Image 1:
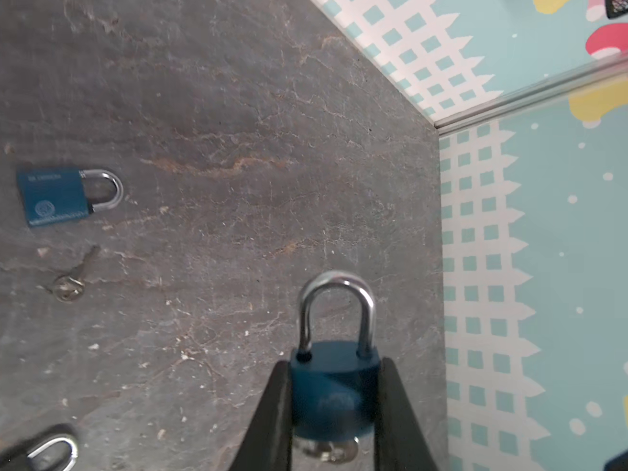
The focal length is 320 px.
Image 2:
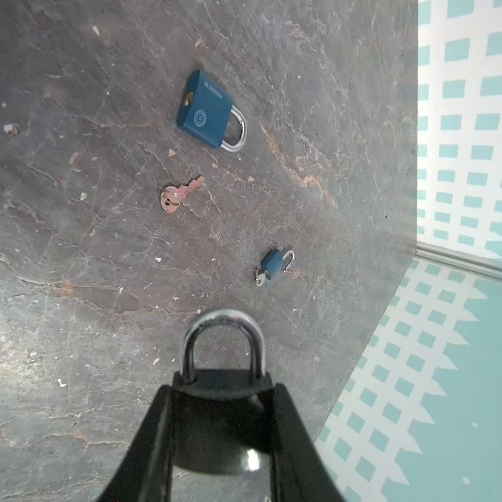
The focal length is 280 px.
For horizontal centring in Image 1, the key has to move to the right.
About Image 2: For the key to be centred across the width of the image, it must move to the right.
